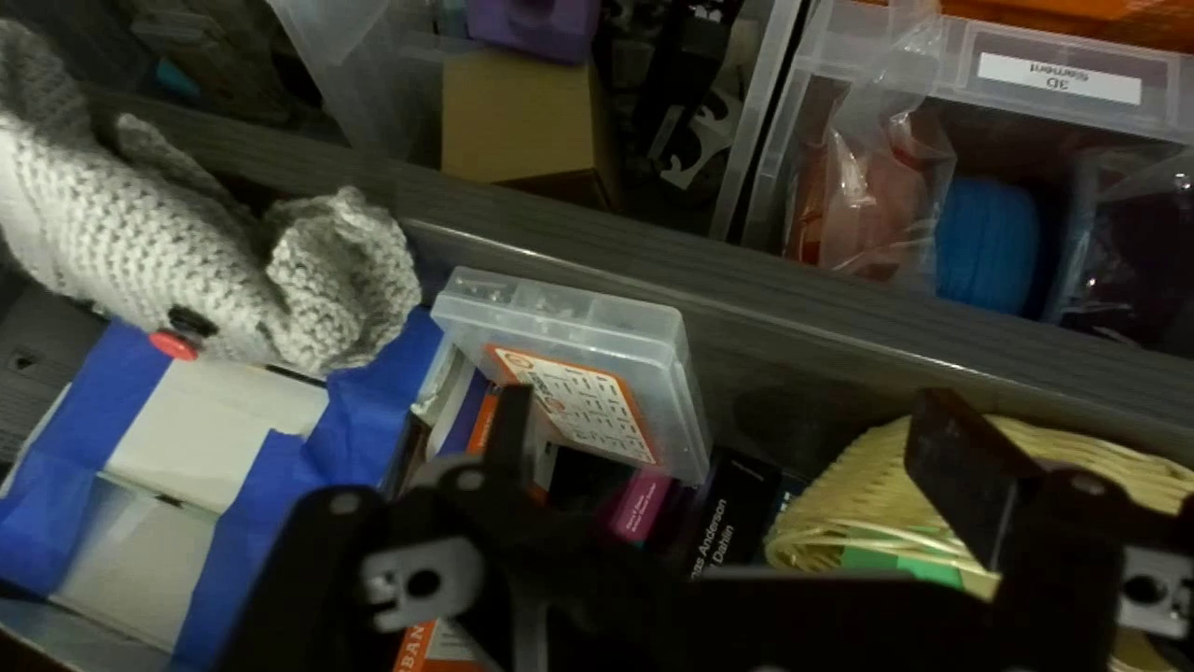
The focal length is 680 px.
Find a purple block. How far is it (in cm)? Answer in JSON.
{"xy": [541, 26], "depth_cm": 41.0}
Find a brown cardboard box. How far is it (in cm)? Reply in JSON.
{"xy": [528, 138], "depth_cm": 42.9}
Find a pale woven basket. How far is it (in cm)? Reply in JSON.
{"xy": [860, 510], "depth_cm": 21.8}
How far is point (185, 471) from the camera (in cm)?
32.2
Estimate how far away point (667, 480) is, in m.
0.394
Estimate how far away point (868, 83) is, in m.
0.351
